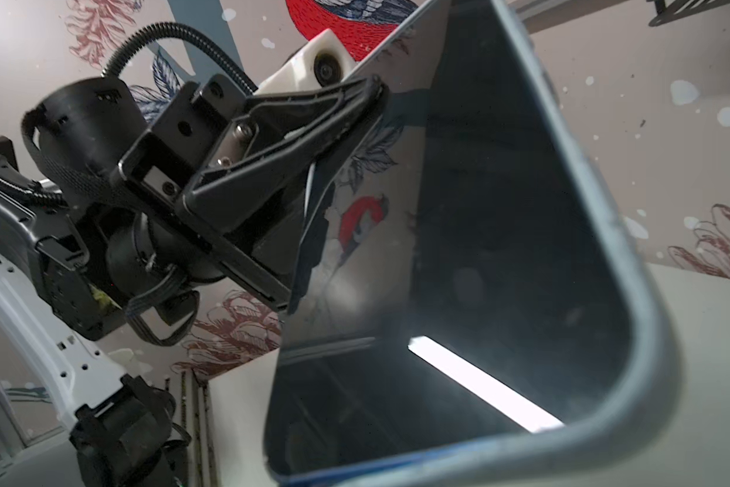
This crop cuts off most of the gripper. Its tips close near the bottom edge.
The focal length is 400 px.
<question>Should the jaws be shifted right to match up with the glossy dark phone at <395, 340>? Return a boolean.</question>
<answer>True</answer>
